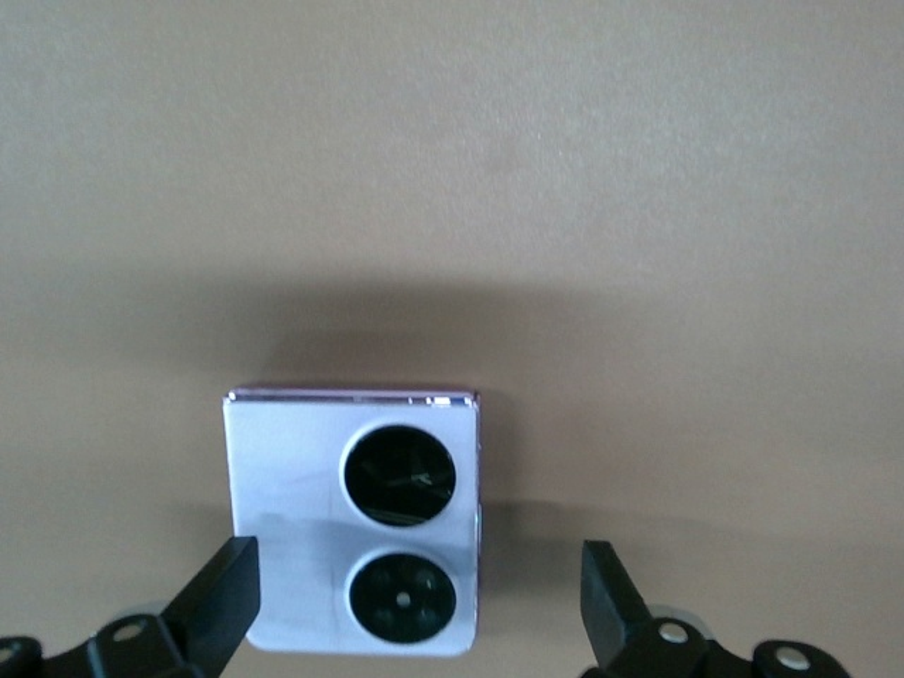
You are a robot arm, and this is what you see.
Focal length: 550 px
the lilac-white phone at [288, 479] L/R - left
